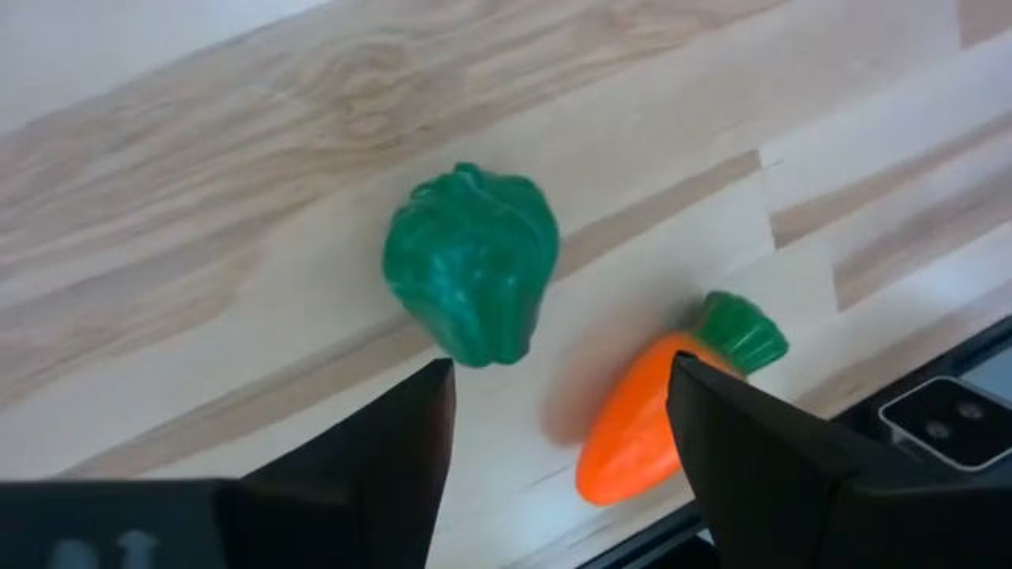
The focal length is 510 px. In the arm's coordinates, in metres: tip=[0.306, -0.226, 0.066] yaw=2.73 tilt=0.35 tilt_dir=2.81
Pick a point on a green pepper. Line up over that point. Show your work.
Green pepper: at (470, 263)
Going straight down, the gripper lands at: (508, 326)
Offset right in the image ≈ -0.011 m
Offset up in the image ≈ 0.019 m
Image right, in the arm's axes = (cos(yaw), sin(yaw)) = (cos(2.73), sin(2.73)) = (-0.916, 0.400)
Image up, in the arm's axes = (-sin(yaw), cos(yaw)) = (-0.400, -0.916)
Move = offset right × image right + offset up × image up = -0.011 × (-0.916, 0.400) + 0.019 × (-0.400, -0.916) = (0.002, -0.022) m
New position = tip + move = (0.306, -0.226) + (0.002, -0.022) = (0.308, -0.248) m
Length of the move = √(0.002² + (-0.022)²) = 0.022 m
Lined up before the move (within 0.02 m)? 0.022 ≥ 0.02, so no
